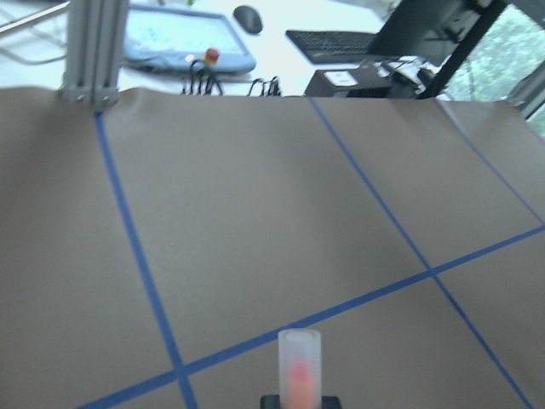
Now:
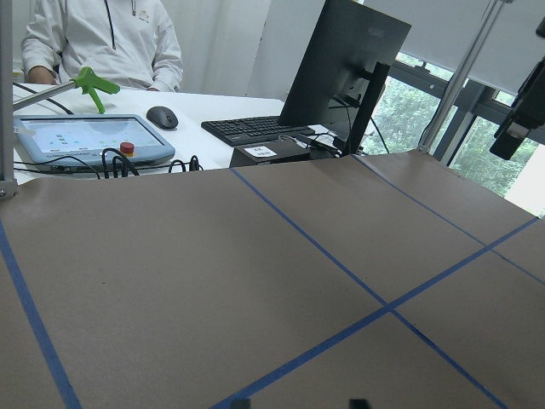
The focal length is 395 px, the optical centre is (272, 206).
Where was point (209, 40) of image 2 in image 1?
out of view
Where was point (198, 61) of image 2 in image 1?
out of view
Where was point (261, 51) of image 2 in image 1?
out of view
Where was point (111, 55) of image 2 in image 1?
out of view
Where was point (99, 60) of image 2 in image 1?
out of view
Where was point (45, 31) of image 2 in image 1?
out of view
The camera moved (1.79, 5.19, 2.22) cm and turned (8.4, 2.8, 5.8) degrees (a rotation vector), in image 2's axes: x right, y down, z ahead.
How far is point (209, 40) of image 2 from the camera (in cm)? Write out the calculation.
Match in image 1: out of view, so can't triangulate
Estimated depth: about 241.9 cm
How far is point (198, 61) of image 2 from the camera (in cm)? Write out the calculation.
Match in image 1: out of view, so can't triangulate
Estimated depth: about 245.5 cm
